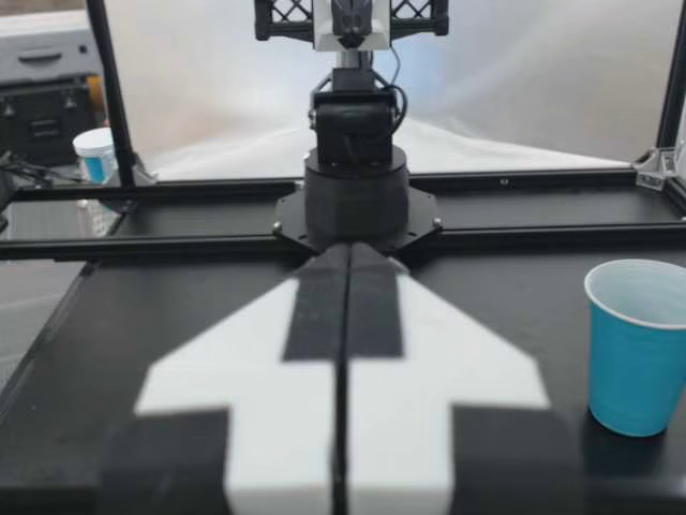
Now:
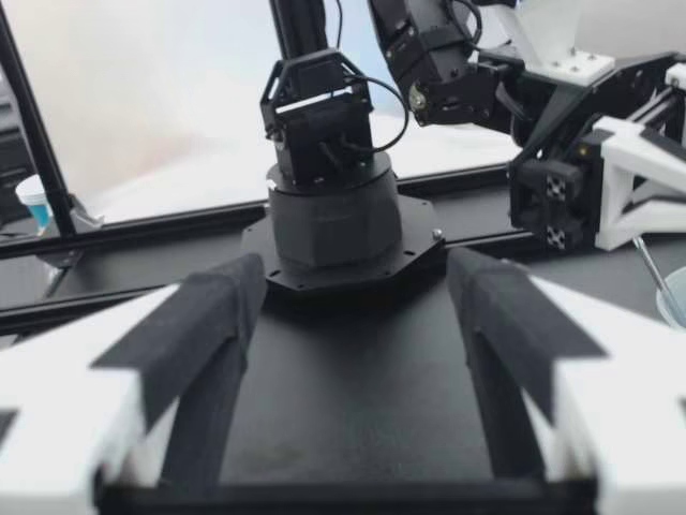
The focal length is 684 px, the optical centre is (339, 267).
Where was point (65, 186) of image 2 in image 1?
[131, 145]
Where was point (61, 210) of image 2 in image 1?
[125, 165]
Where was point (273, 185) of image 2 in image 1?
[310, 165]
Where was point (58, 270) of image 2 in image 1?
[118, 215]
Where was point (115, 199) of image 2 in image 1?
[169, 161]
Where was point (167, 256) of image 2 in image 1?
[211, 214]
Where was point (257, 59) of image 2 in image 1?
[304, 57]
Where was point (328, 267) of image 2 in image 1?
[346, 237]
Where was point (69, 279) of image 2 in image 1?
[128, 223]
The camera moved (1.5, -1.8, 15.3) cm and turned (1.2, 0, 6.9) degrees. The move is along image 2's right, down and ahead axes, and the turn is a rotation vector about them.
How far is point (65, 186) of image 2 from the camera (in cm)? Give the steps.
In image 1: (131, 145)
Lens distortion: small
Corrected for the turn = (131, 145) rotated by (-1.2, 0, -6.9) degrees = (119, 185)
Parallax in x = 119 - 65 = 54 px
Pixels from centre = 119 - 339 = -220 px
Depth = (focal length × move right - pixels from centre × move ahead) / parallax = (684 × 1.5 - (-220) × 15.3) / 54 = (1026 - (-3366)) / 54 = 4392 / 54 = 81.3 cm
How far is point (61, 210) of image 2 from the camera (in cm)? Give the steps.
In image 1: (125, 165)
Lens distortion: small
Corrected for the turn = (125, 165) rotated by (-1.2, 0, -6.9) degrees = (116, 206)
Parallax in x = 116 - 61 = 55 px
Pixels from centre = 116 - 339 = -223 px
Depth = (focal length × move right - pixels from centre × move ahead) / parallax = (684 × 1.5 - (-223) × 15.3) / 55 = (1026 - (-3411.9)) / 55 = 4437.9 / 55 = 80.7 cm
